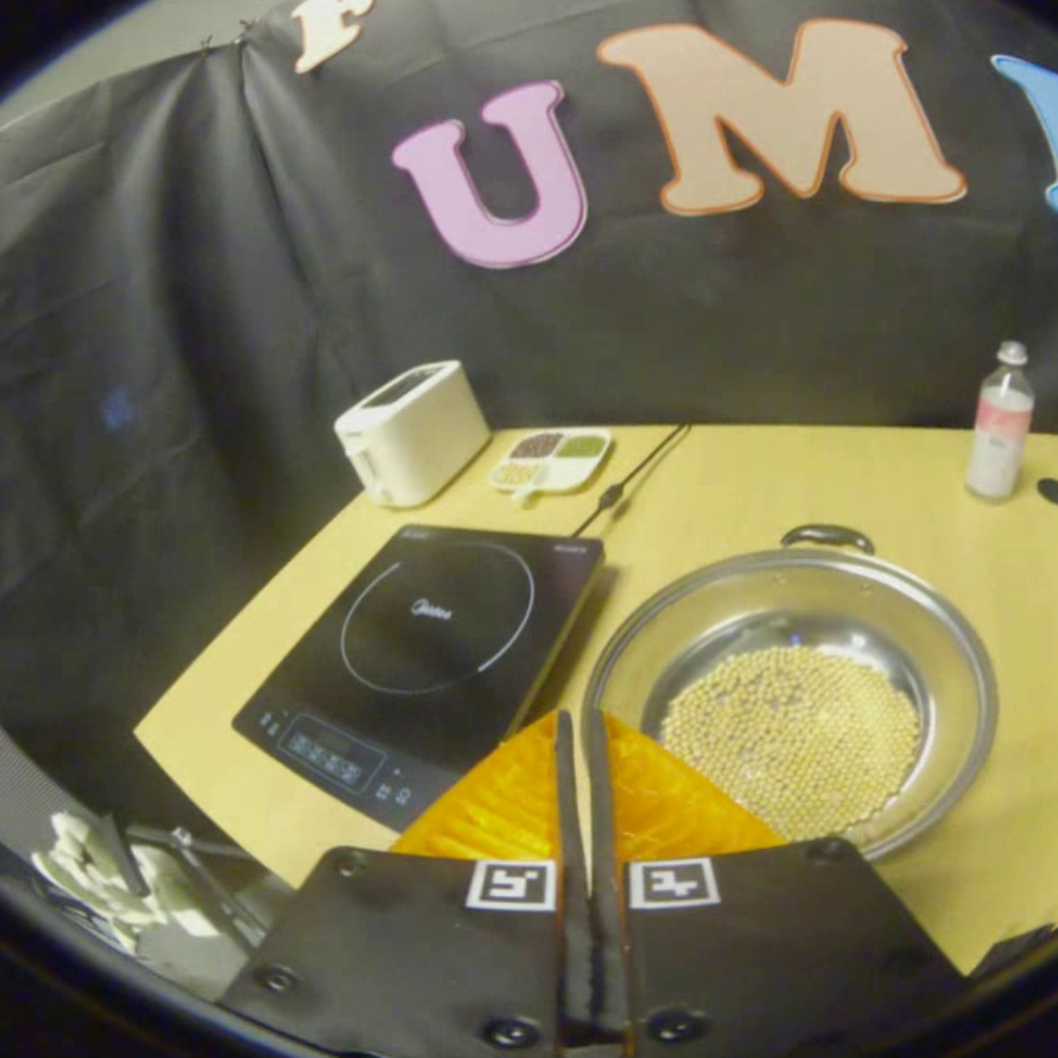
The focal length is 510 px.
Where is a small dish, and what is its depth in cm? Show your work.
Pixel: (549, 462)
Edge pixels: (492, 470), (608, 453)
Size in the image = sqrt((608 - 492)^2 + (470 - 453)^2) = 117 px
Actual size ≈ 16.7 cm
Distance from the camera = focal length * actual size / size in the image = 510 * 16.7 / 117 = 72.8 cm
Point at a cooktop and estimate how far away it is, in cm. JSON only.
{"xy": [427, 641], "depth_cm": 39.4}
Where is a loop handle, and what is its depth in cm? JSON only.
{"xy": [827, 536], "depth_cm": 43.6}
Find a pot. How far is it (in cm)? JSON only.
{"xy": [792, 689], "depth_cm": 33.8}
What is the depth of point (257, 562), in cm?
82.2
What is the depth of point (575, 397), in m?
0.752
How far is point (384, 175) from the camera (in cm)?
56.0
